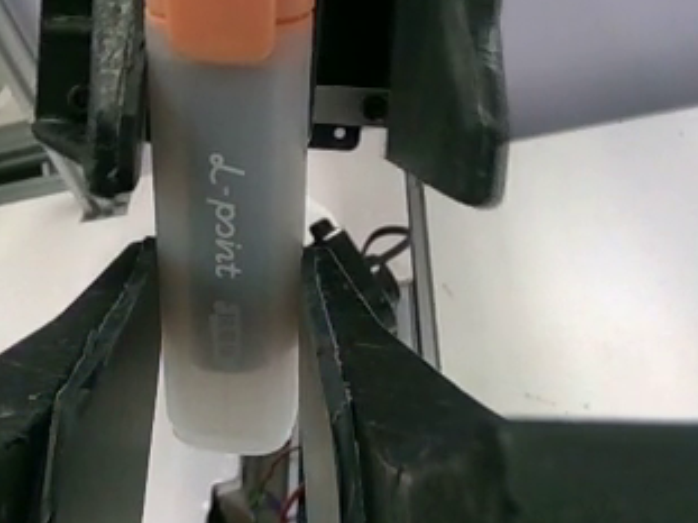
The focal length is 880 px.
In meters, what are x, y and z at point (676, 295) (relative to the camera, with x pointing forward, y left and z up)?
(0.629, -0.222, -0.021)

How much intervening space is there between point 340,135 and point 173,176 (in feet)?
0.277

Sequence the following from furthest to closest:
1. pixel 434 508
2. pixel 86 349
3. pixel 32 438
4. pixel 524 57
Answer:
pixel 524 57
pixel 86 349
pixel 32 438
pixel 434 508

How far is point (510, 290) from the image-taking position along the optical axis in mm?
667

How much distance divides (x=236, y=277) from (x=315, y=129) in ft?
0.242

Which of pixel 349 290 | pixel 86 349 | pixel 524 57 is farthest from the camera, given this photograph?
pixel 524 57

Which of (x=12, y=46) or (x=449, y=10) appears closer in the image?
(x=449, y=10)

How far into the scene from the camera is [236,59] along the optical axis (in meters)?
0.119

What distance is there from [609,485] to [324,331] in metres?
0.072

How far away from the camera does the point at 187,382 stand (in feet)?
0.490

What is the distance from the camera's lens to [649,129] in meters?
0.748

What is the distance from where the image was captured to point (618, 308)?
633 millimetres

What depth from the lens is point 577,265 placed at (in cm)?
66.7

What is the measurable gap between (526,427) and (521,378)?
1.943 feet

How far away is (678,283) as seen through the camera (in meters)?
0.634

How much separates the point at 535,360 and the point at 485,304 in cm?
6.1

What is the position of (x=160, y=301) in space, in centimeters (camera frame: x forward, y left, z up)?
(13.5, 2.9, -0.6)

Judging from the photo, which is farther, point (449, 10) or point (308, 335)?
point (449, 10)

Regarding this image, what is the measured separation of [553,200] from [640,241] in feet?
0.260

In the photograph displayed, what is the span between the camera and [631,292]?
63.9cm

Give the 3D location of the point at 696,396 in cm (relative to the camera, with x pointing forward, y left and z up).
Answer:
(57.5, -21.2, -8.1)

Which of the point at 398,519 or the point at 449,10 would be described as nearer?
the point at 398,519

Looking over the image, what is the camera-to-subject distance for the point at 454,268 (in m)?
0.695
